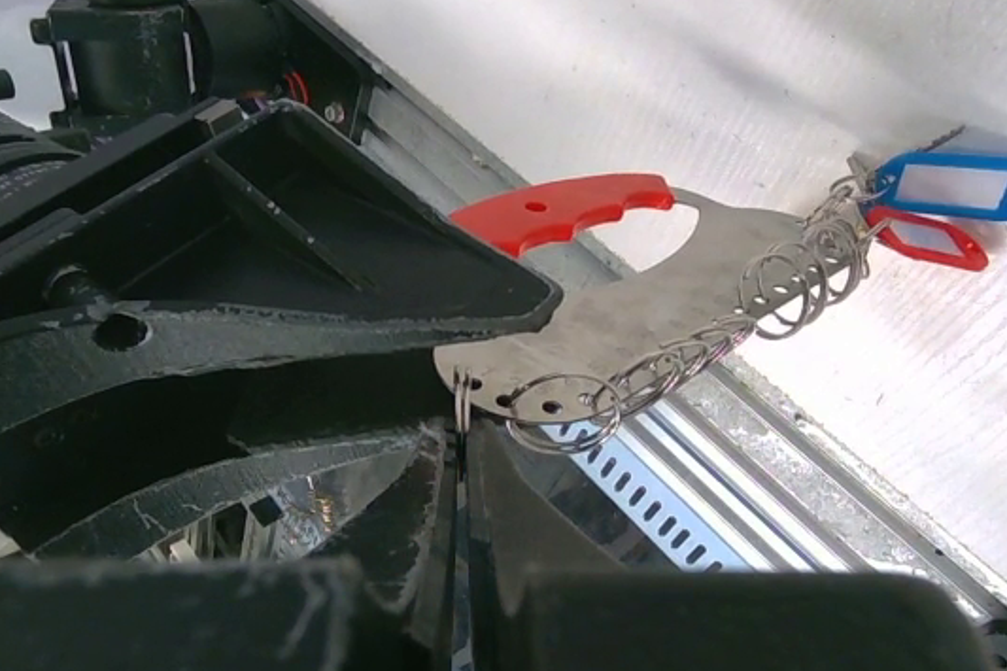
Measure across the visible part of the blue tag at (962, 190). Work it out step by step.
True size ≈ 2.0 cm
Edges: (961, 216), (964, 154)
Size in pixels = √((964 - 961)² + (216 - 154)²) = 62 px
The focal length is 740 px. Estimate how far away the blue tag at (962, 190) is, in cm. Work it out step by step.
Distance from the camera = focal length × true size / size in pixels = 740 × 2.0 / 62 = 23.9 cm
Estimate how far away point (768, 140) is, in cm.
28.8
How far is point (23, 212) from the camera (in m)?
0.147
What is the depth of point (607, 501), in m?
0.421
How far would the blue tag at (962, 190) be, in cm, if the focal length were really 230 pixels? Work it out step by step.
Distance from the camera = focal length × true size / size in pixels = 230 × 2.0 / 62 = 7.4 cm
